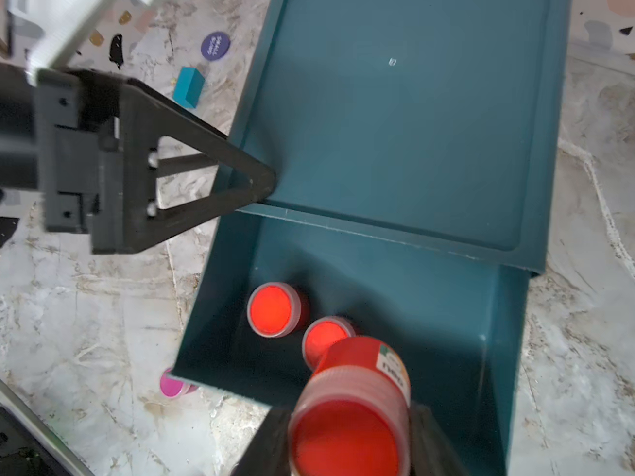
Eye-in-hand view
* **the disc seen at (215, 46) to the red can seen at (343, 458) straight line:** 0.591 m
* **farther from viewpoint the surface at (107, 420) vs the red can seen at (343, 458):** the surface at (107, 420)
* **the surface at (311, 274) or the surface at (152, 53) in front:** the surface at (311, 274)
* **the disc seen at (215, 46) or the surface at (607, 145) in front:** the surface at (607, 145)
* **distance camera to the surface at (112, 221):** 0.150 m
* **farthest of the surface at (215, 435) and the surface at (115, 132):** the surface at (215, 435)
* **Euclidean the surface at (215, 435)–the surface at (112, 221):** 0.334 m
